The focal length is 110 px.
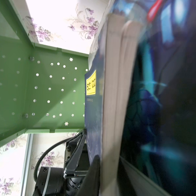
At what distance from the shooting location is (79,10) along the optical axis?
346mm

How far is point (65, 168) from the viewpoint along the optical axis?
0.763ft

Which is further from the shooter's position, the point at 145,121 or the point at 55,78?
the point at 55,78

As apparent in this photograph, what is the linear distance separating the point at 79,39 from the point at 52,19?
0.109 metres

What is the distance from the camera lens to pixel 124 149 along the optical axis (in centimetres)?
9.2

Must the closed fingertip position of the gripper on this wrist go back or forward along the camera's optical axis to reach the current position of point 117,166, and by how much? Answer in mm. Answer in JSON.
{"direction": "back", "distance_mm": 19}

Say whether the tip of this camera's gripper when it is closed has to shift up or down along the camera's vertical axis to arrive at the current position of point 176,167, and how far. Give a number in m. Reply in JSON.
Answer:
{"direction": "up", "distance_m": 0.021}

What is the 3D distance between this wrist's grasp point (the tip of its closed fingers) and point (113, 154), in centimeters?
2.7

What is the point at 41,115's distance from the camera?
0.279 m

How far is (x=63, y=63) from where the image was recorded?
302mm

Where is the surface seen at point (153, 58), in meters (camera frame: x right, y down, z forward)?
(0.034, -0.022, 0.064)

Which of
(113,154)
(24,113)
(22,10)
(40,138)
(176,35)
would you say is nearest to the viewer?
(176,35)

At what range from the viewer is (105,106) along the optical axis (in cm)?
7.0

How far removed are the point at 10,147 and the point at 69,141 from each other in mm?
658

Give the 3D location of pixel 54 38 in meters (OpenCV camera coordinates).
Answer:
(-0.177, -0.231, 0.468)

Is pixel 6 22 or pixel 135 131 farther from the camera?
pixel 6 22

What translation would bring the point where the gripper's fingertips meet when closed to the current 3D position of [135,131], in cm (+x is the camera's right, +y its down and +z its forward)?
(2.2, -2.7, -1.6)

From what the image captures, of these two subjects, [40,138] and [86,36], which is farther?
[40,138]

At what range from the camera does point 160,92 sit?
0.193 feet

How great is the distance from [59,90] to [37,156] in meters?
0.637

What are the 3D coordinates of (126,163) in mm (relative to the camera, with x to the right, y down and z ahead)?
(20, 43, 77)

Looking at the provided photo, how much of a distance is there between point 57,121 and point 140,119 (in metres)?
0.254

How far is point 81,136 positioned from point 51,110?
0.103 metres

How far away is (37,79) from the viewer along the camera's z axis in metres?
0.283

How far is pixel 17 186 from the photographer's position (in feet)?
2.194

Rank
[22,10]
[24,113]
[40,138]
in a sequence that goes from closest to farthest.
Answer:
[24,113] < [22,10] < [40,138]

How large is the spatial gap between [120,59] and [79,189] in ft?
0.244
